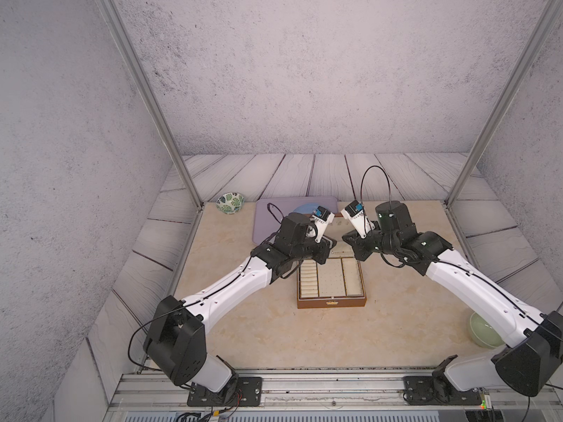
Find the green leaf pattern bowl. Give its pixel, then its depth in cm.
(229, 202), 121.8 cm
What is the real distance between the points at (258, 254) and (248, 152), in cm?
61.5
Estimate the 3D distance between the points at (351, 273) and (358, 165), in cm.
45.9
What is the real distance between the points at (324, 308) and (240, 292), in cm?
46.5
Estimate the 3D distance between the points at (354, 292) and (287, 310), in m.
0.237
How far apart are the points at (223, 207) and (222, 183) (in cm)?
10.9
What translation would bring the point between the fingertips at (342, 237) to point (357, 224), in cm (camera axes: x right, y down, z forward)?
2.7, -3.9, -9.6
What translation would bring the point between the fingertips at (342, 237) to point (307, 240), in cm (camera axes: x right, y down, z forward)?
-10.0, 0.1, -9.7
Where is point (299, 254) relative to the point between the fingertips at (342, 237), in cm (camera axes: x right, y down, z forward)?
-11.8, 3.6, -9.6
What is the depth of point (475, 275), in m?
0.480
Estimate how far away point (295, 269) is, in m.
0.724
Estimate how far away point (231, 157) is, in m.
1.091
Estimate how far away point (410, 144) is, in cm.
104.2
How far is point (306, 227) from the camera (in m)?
0.634
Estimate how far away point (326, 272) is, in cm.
93.1
